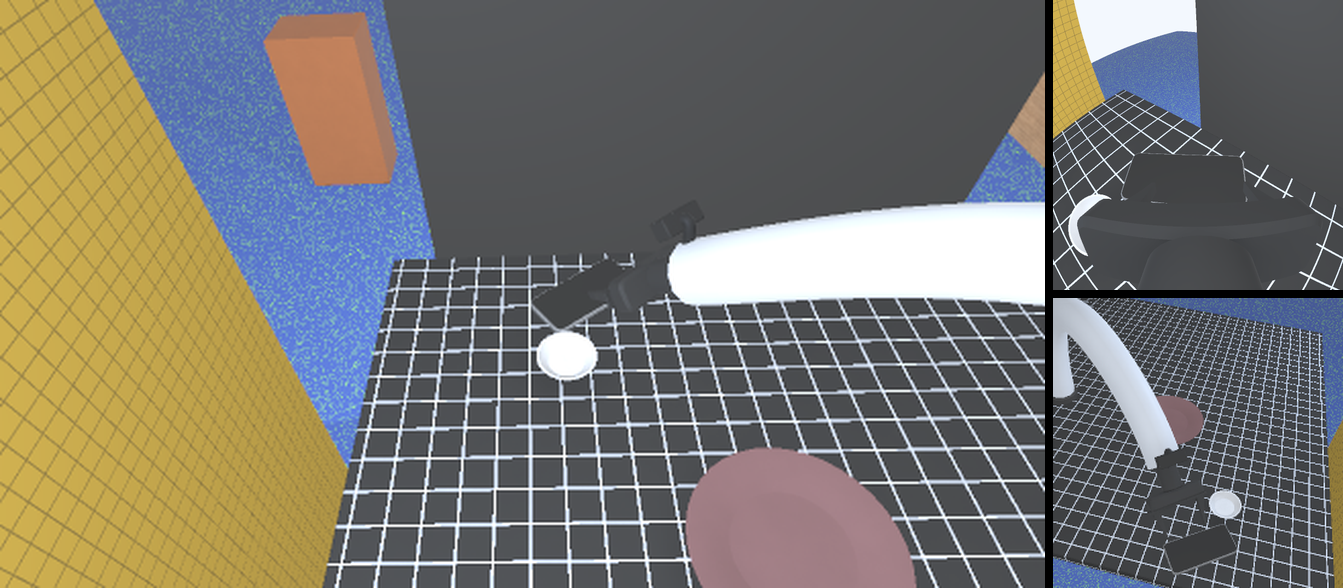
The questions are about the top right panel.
Of the spot at pixel (1107,96) and the spot at pixel (1146,75), nearest the camera position is the spot at pixel (1107,96).
In this photo, of the phone near (1187,178) and the spot at pixel (1235,123), the more distant one is the spot at pixel (1235,123).
In this photo, of the spot at pixel (1260,45) and the spot at pixel (1123,86), the one closer to the camera is the spot at pixel (1260,45).
